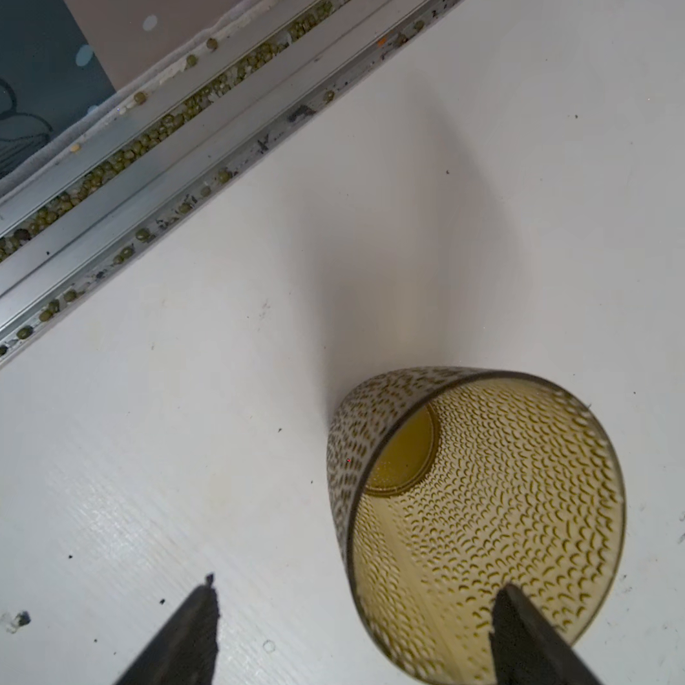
How far back from the lens is the short amber-brown tumbler in cm? 16.7 cm
In this picture, the short amber-brown tumbler is left of the gripper or right? right
